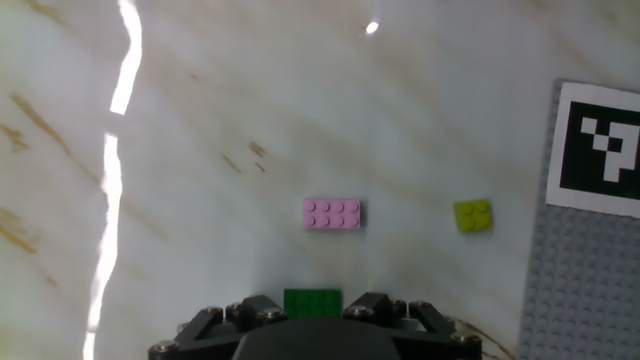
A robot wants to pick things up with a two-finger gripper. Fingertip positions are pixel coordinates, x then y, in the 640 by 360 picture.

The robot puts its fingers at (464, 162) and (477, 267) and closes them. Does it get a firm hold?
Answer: Yes

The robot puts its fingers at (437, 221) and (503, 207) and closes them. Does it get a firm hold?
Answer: Yes

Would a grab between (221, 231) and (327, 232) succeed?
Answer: No

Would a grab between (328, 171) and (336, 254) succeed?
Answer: Yes

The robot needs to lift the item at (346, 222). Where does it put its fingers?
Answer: [[330, 246], [331, 180]]

